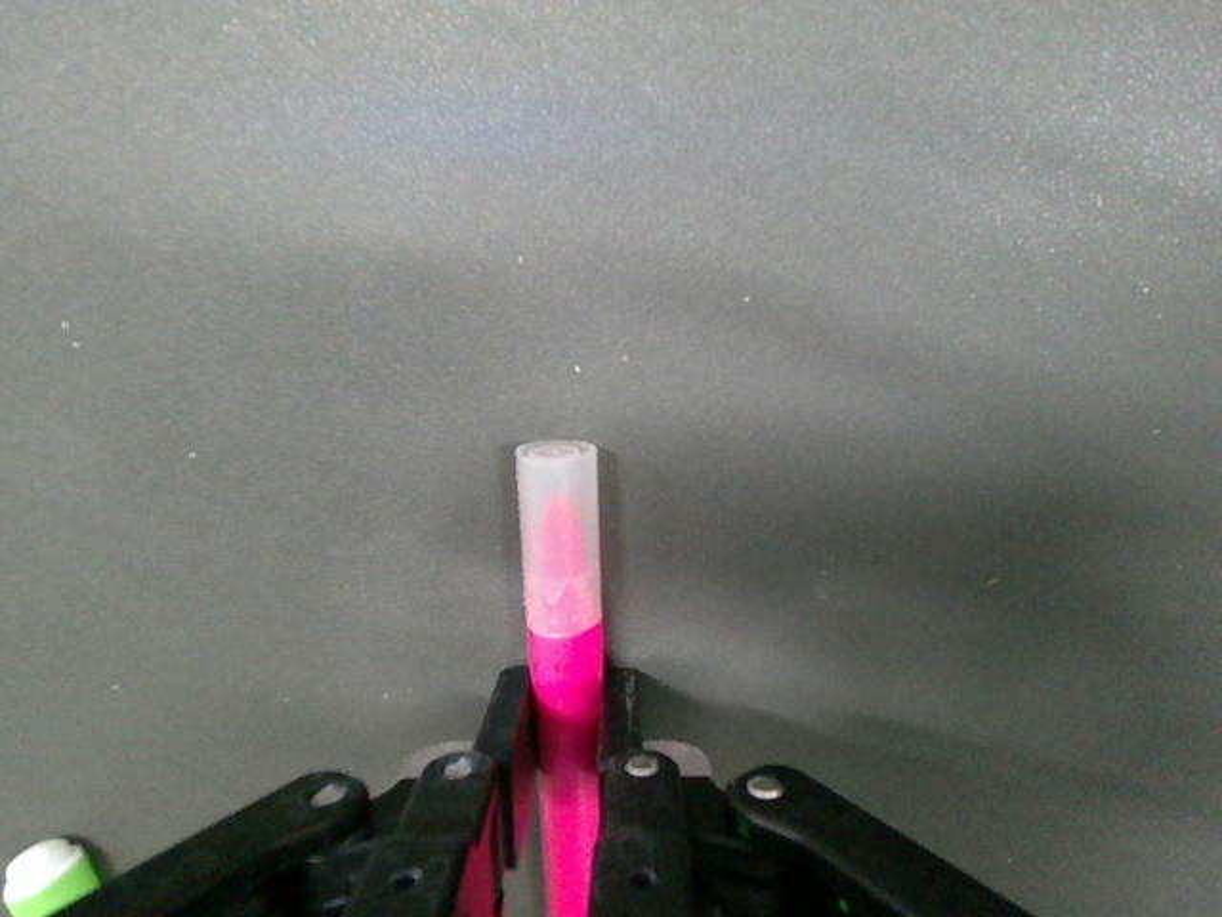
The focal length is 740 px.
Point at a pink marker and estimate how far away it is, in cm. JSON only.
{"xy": [558, 472], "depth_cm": 13.7}
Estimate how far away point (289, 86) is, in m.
0.127
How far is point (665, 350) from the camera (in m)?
0.135
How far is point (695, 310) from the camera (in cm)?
13.3
